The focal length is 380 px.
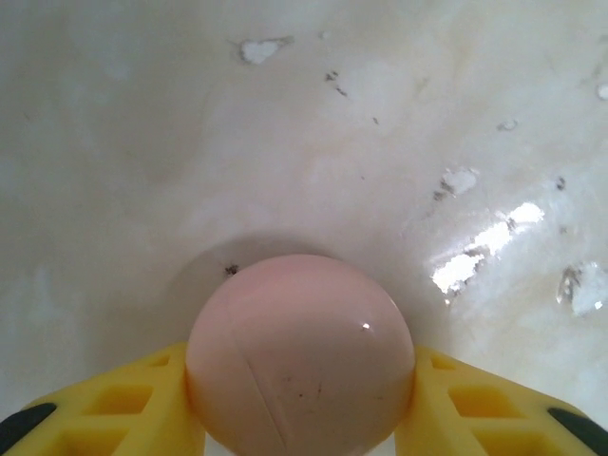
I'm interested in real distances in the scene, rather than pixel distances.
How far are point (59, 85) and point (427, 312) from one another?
102 millimetres

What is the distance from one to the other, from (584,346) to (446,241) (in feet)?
0.149

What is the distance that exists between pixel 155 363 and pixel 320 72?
0.240 ft

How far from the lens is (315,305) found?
7.0 centimetres

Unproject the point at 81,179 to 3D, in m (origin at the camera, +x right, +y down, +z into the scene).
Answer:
(-0.052, -0.012, 0.088)

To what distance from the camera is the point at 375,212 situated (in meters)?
0.088

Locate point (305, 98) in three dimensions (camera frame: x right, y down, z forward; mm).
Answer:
(2, -30, 84)

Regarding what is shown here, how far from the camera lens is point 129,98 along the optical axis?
85 millimetres

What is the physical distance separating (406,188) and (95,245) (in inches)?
3.00

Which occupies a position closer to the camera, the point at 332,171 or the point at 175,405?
the point at 175,405

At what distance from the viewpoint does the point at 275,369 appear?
7.0 cm

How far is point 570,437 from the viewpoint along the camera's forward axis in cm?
5.4

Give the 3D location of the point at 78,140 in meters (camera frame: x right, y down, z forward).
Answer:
(-0.051, -0.021, 0.087)

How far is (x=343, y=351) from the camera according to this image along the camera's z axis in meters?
0.070

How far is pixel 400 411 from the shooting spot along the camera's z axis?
7.5 cm

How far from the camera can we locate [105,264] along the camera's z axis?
3.62 inches

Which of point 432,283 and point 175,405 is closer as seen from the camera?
point 175,405

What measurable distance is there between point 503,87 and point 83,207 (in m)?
0.102

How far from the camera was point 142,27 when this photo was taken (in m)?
0.082

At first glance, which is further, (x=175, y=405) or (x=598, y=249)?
(x=598, y=249)

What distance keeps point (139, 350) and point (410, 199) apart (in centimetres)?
7.8
